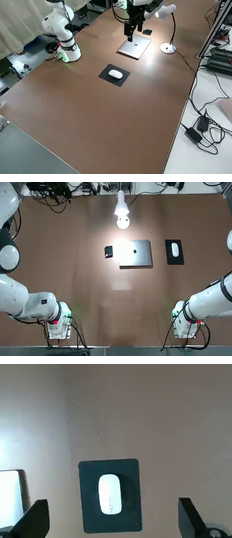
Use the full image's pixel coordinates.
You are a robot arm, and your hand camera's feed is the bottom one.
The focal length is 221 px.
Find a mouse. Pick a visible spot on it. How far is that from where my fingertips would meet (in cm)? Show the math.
Where the fingertips would meet: pixel (115, 499), depth ≈ 15.6 cm
Mouse: pixel (110, 495), depth ≈ 58.0 cm
Ahead = object depth - fingertip depth = 58.0 - 15.6 = 42.4 cm
Right of the fingertips ≈ -3.6 cm
Down from the fingertips ≈ 13.7 cm
Distance = √(ahead² + right² + down²) = √(42.4² + (-3.6)² + 13.7²) = 44.7 cm
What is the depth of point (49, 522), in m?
0.140
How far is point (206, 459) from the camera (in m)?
0.588
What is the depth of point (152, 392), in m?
0.576
